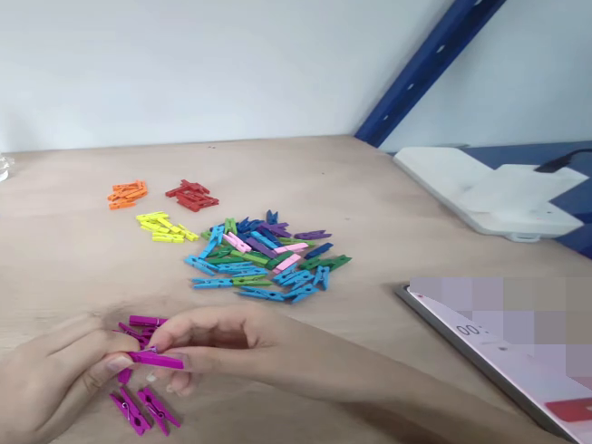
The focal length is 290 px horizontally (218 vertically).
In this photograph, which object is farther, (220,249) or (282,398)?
(220,249)

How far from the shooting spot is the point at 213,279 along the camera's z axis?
0.279 m

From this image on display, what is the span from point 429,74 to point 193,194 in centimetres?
43.7

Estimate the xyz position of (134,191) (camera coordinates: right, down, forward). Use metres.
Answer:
(-0.190, -0.063, 0.363)

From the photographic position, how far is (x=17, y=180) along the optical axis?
31.0 centimetres

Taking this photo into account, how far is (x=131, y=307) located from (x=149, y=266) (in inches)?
2.52

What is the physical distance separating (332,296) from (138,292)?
0.176m

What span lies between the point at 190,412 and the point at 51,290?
0.559 ft

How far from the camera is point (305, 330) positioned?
0.619 feet

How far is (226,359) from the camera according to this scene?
0.518 ft

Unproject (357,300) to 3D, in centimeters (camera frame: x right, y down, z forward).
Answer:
(5.0, 9.2, 32.8)

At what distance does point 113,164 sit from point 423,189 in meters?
0.437

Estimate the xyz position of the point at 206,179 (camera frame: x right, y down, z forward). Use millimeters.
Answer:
(-110, -85, 438)

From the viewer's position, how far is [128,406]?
159mm

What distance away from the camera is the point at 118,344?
133 mm

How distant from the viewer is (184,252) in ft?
0.998

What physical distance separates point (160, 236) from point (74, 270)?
0.110 meters

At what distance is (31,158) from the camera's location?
37.0 centimetres

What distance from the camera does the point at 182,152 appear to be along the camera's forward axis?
50.7cm
